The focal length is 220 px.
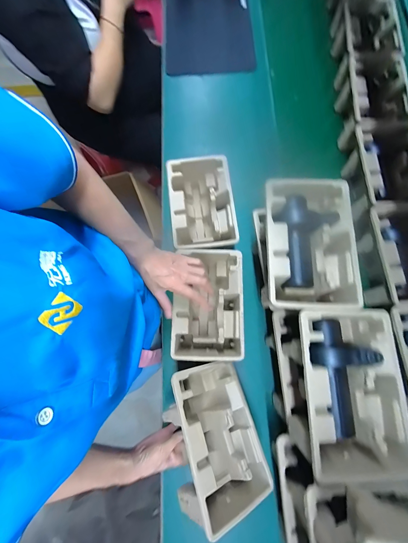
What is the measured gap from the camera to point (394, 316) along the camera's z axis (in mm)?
465

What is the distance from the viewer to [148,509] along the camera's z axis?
0.815 meters

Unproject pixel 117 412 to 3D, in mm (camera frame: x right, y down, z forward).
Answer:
(-450, 737, 1155)

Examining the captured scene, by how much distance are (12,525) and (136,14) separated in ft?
7.212

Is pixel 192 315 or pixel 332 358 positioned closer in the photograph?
pixel 332 358

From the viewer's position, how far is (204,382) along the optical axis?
480 mm

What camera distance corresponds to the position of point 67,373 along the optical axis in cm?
17.5

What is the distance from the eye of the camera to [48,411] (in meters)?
0.166

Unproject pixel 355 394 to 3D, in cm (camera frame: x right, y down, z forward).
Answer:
(23.5, 19.1, 34.5)

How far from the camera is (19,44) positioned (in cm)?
60.0

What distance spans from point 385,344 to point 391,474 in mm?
169

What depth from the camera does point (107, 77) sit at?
25.23 inches

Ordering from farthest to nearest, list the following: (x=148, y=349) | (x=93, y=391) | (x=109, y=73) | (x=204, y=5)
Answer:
(x=204, y=5), (x=109, y=73), (x=148, y=349), (x=93, y=391)

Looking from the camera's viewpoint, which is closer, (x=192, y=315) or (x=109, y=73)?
(x=192, y=315)

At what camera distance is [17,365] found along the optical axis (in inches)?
5.63

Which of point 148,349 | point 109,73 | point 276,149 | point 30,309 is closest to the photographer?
point 30,309

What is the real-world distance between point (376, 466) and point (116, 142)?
47.61 inches

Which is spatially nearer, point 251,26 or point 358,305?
point 358,305

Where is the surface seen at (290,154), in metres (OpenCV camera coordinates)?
(0.296, -0.401, 0.774)

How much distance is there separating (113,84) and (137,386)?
82.3 cm

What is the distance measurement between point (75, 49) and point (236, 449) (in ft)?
3.372

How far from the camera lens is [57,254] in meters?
0.179

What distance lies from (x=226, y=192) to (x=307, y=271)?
25.6cm
